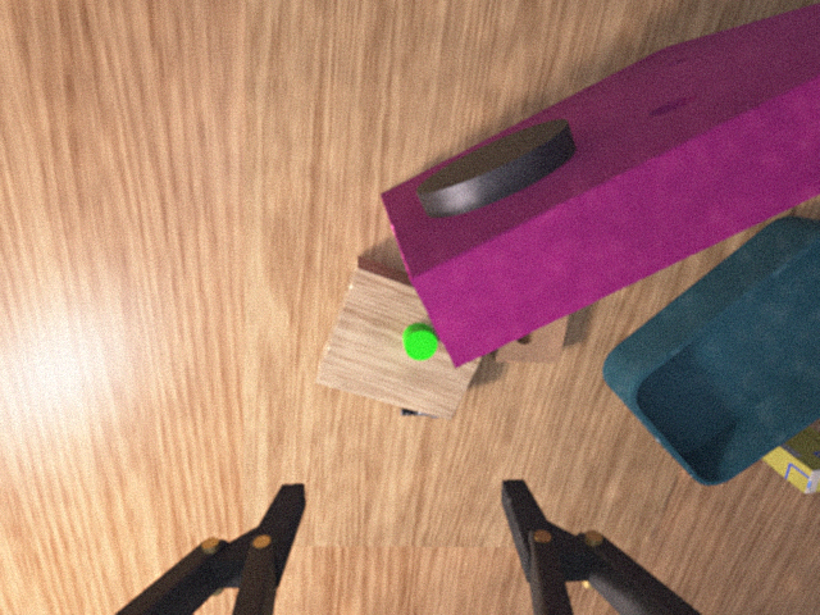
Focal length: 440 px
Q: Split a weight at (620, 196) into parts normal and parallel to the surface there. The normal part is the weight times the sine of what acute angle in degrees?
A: 90°
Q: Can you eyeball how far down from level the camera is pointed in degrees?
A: 68°
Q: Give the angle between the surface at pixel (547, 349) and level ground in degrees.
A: 0°
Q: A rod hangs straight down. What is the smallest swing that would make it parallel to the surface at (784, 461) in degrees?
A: 0°
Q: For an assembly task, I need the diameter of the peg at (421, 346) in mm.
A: 19mm
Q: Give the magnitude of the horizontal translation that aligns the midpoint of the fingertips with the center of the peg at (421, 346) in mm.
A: 22mm
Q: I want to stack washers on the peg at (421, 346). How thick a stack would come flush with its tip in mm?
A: 12mm
